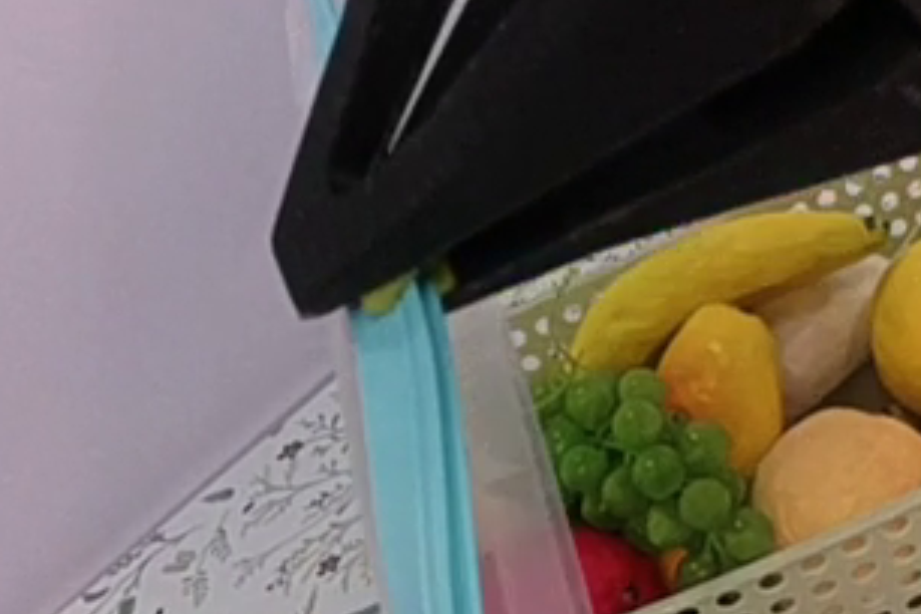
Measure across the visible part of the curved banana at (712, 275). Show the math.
True size ≈ 12.8 cm
Endpoints: (572, 343), (846, 211)
Size in the image = √((846 − 572)² + (343 − 211)²) = 304 px
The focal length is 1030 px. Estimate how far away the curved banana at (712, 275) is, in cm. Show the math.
Distance from the camera = focal length × true size ÷ size in the image = 1030 × 12.8 ÷ 304 = 43.4 cm
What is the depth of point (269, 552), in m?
0.578
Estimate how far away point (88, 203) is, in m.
0.617
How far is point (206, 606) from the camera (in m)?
0.566
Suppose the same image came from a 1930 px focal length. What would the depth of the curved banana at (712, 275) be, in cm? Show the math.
Distance from the camera = focal length × true size ÷ size in the image = 1930 × 12.8 ÷ 304 = 81.3 cm
